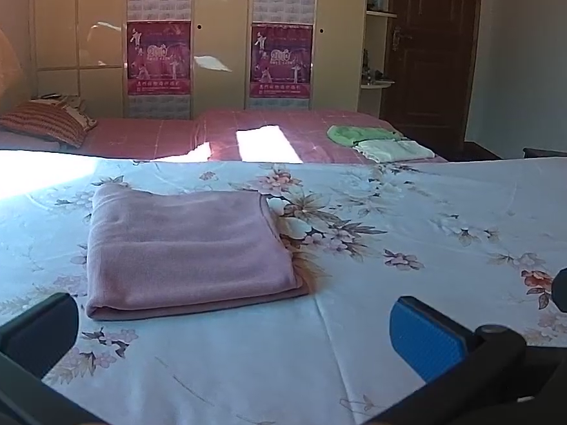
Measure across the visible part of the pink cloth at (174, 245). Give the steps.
Real size ≈ 23.4 cm
Opposite edges: (87, 249), (282, 241)
Apparent size = √((282 − 87)² + (249 − 241)²) = 195 px
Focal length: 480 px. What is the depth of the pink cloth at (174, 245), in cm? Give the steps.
Distance = focal length × real size / apparent size = 480 × 23.4 / 195 = 57.6 cm
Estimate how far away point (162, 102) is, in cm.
289.1
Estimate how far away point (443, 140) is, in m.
3.705
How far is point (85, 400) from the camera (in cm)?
36.7
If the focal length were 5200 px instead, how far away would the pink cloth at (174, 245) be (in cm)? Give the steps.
Distance = focal length × real size / apparent size = 5200 × 23.4 / 195 = 624.0 cm
